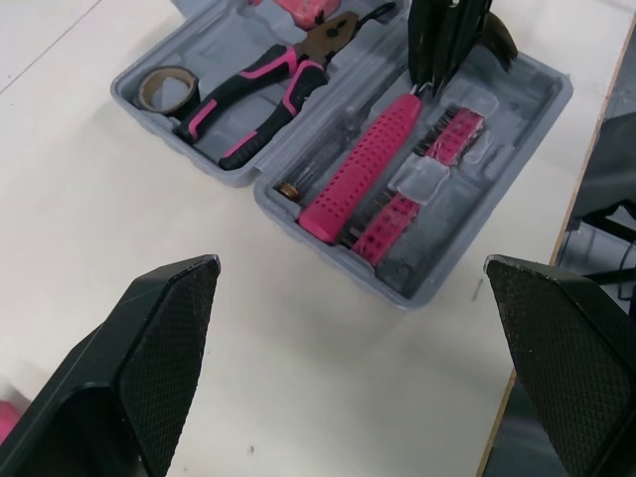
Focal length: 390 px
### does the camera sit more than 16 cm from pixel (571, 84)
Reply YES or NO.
YES

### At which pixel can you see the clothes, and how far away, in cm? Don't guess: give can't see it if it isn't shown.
can't see it

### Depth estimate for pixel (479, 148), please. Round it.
~25 cm

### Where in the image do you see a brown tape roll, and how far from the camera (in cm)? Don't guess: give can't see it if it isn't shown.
(164, 101), 27 cm

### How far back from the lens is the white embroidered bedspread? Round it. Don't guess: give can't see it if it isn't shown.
can't see it

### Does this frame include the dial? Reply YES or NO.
NO

